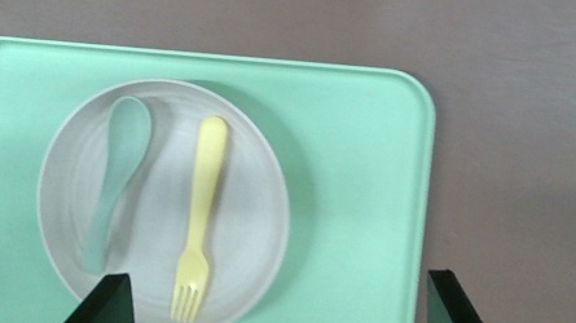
the fork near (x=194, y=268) distance from viewpoint - 15.3 inches
the plate near (x=246, y=242) offset from fingertips along pointing direction - 8.6 inches
gripper-frame offset to the teal spoon - 4.9 inches left, 0.7 inches up and 8.7 inches forward
remaining stroke from the fingertips to the tray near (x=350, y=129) - 8.5 inches
gripper-frame in-plane gripper move to the tray - 1.6 inches right and 0.5 inches up
